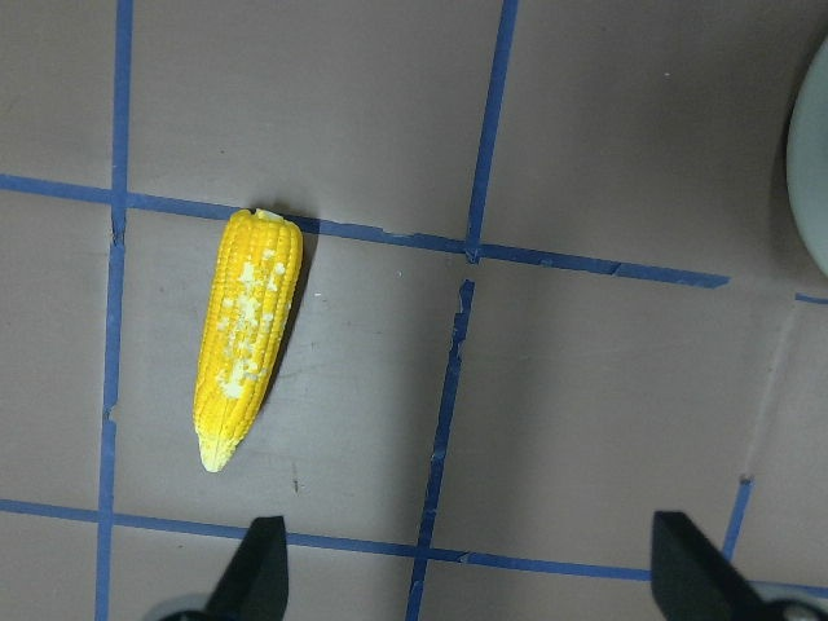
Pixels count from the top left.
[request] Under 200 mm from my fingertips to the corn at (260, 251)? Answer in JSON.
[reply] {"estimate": false}
